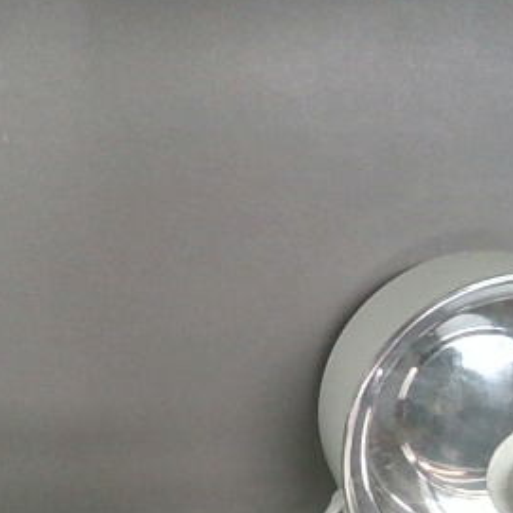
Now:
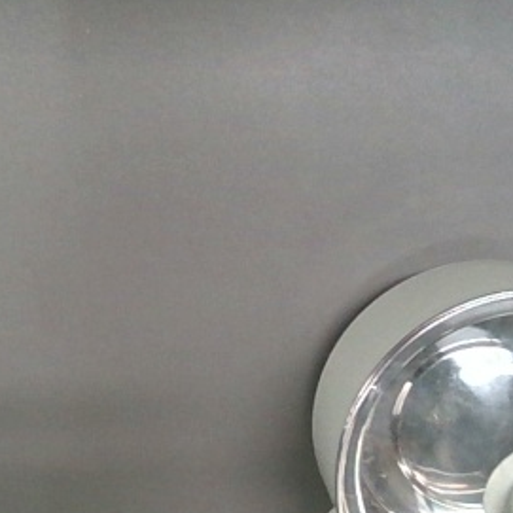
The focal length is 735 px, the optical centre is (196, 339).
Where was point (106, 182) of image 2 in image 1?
[120, 170]
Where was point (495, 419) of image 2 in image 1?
[497, 406]
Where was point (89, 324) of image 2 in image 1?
[101, 309]
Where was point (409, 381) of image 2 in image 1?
[414, 367]
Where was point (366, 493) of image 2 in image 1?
[370, 476]
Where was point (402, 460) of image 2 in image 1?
[406, 446]
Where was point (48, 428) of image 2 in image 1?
[57, 412]
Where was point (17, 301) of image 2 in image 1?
[31, 286]
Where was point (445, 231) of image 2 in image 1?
[450, 223]
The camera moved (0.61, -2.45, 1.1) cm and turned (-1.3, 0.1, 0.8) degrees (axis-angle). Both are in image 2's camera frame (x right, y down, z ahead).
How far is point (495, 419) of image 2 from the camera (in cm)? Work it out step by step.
Match in image 1: (497, 406)
Lens distortion: small
Corrected for the turn = (497, 406) rotated by (1.3, -0.1, -0.8) degrees = (496, 385)
Shift in y = 385 - 419 = -34 px
Pixels from centre = 385 - 339 = 46 px
Depth = (focal length * move down - pixels from centre * move ahead) / shift = (735 * (-2.45) - 46 * 1.1) / (-34) = (-1800.75 - 50.6) / (-34) = -1851.35 / (-34) = 54.5 cm
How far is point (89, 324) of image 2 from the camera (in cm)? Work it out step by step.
Match in image 1: (101, 309)
Lens distortion: small
Corrected for the turn = (101, 309) rotated by (1.3, -0.1, -0.8) degrees = (99, 294)
Shift in y = 294 - 324 = -30 px
Pixels from centre = 294 - 339 = -45 px
Depth = (focal length * move down - pixels from centre * move ahead) / shift = (735 * (-2.45) - (-45) * 1.1) / (-30) = (-1800.75 - (-49.5)) / (-30) = -1751.25 / (-30) = 58.4 cm
